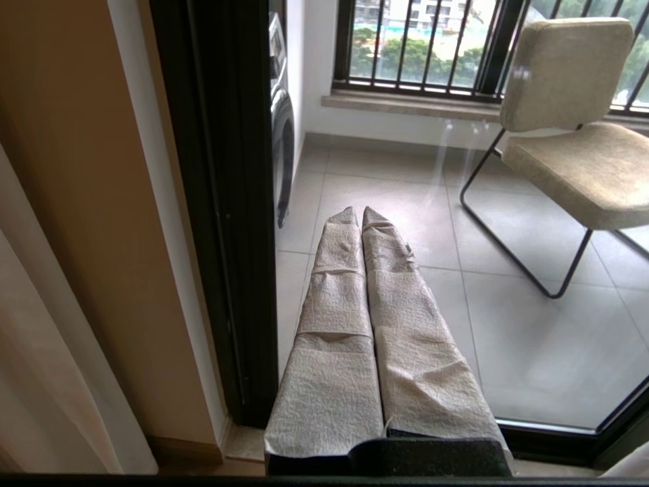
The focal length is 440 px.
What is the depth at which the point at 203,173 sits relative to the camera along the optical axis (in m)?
0.648

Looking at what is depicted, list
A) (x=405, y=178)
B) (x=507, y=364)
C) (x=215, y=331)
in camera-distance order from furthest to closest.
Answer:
1. (x=405, y=178)
2. (x=507, y=364)
3. (x=215, y=331)

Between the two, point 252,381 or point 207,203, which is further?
point 252,381

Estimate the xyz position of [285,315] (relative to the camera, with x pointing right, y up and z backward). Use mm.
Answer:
(-126, -242, -1452)

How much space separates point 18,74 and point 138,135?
13.6 cm

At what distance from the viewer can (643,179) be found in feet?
4.791

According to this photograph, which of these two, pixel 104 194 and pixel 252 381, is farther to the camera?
pixel 252 381

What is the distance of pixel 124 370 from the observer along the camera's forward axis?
854 mm

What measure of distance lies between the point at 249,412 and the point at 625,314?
4.421 ft

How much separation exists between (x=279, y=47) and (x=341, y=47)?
0.939 meters

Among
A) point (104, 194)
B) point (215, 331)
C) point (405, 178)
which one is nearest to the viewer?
point (104, 194)

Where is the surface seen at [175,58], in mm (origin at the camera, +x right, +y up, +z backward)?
(-182, 226, -543)

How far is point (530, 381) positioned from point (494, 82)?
138.9cm

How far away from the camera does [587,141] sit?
5.480ft

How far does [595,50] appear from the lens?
1559mm

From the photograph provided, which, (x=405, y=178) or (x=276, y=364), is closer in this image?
(x=276, y=364)

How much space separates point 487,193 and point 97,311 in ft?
5.570

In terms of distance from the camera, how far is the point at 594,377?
4.503 feet

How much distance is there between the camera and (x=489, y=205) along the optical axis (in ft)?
6.310

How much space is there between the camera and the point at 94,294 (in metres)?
0.709

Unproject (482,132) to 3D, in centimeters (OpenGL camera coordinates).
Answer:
(75.6, 52.3, -211.3)

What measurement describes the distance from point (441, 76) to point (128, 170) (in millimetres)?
1866

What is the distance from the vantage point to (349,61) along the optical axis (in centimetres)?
206.7
